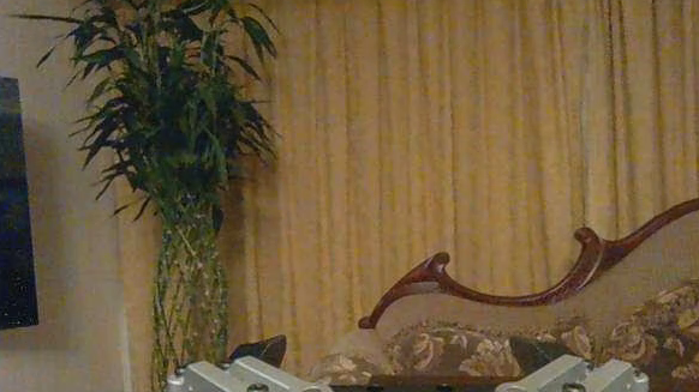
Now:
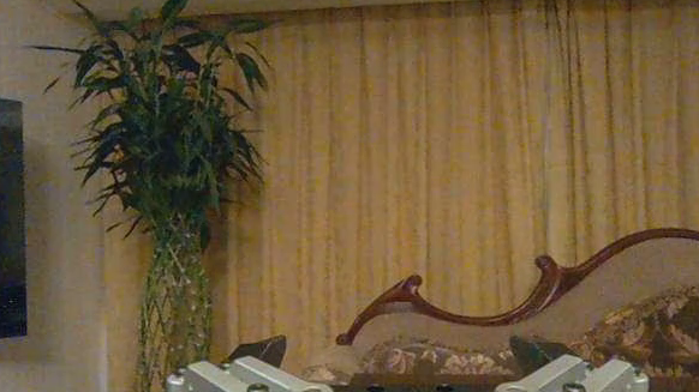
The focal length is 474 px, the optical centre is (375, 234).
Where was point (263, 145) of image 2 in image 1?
[275, 117]
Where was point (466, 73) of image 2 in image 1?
[493, 30]
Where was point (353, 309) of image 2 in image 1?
[378, 290]
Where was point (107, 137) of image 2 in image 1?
[108, 113]
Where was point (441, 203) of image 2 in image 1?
[468, 173]
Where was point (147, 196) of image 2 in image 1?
[153, 175]
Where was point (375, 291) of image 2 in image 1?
[400, 271]
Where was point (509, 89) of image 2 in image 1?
[542, 45]
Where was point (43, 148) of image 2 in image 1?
[49, 129]
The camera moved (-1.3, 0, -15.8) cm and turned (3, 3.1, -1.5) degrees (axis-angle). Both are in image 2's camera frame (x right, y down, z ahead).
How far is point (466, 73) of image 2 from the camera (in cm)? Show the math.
Same point in image 1: (493, 30)
Lens distortion: small
Corrected for the turn = (493, 30) rotated by (-3, -3.1, 1.5) degrees = (469, 64)
Parallax in y = 64 - 73 = -9 px, too small to triangulate
Depth ≈ 256.1 cm
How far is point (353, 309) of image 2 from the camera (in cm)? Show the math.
Same point in image 1: (378, 290)
Lens distortion: small
Corrected for the turn = (378, 290) rotated by (-3, -3.1, 1.5) degrees = (350, 315)
Parallax in y = 315 - 309 = 6 px, too small to triangulate
Depth ≈ 261.4 cm
